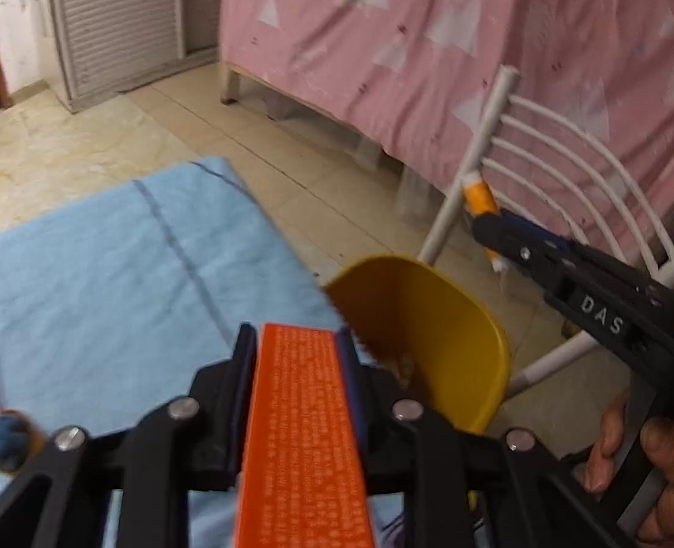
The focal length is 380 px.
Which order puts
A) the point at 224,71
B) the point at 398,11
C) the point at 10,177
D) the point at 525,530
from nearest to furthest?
the point at 525,530 → the point at 398,11 → the point at 10,177 → the point at 224,71

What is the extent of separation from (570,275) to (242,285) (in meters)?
0.200

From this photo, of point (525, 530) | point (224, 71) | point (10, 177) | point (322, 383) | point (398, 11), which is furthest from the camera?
point (224, 71)

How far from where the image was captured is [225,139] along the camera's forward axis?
157.2cm

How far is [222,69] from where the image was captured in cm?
161.4

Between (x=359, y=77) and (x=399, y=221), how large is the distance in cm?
57.0

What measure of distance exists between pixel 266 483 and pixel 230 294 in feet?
0.635

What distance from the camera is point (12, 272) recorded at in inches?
8.33

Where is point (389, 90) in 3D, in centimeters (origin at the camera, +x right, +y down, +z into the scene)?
(19.8, -64.1, 120.9)

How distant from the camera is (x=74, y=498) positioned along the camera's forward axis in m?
0.047

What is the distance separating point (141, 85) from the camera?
1.796m

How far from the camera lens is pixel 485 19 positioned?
0.915 meters

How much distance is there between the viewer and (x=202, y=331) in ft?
0.740

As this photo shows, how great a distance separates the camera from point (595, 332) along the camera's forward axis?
11.9 cm

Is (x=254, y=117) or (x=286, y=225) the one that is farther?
(x=254, y=117)

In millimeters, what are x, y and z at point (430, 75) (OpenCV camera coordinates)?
(330, -654, 1107)

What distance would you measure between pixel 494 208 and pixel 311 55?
138.7cm

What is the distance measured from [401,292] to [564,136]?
3.107ft

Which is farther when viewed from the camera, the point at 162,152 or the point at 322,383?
the point at 162,152

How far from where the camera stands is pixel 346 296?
45.3cm

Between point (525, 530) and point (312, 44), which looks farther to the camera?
point (312, 44)

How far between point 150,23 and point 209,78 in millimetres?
516

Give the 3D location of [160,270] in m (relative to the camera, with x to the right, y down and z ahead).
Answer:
(-0.124, -0.001, 0.245)
